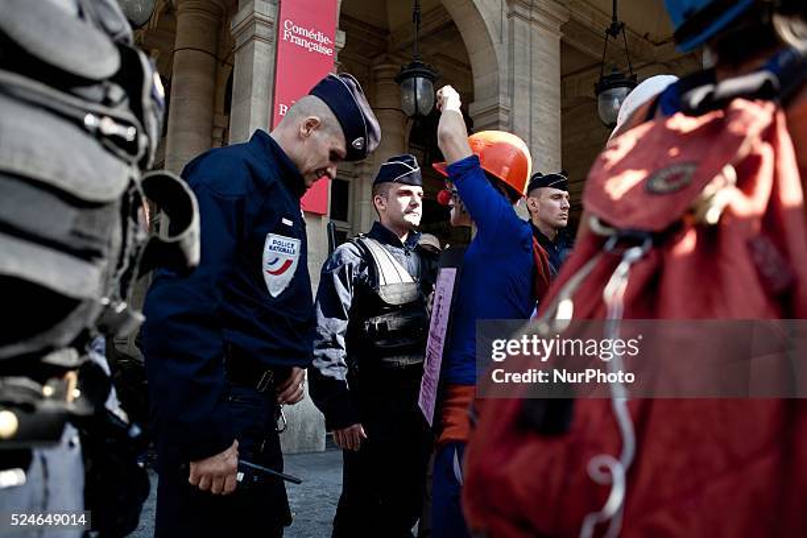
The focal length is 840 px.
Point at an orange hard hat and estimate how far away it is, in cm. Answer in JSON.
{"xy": [500, 158], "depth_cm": 219.2}
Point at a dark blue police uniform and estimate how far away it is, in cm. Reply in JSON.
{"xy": [230, 332], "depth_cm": 165.6}
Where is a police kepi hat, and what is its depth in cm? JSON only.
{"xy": [350, 114], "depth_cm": 191.8}
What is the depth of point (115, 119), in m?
1.129
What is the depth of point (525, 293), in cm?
189.4
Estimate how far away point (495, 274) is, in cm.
188.7
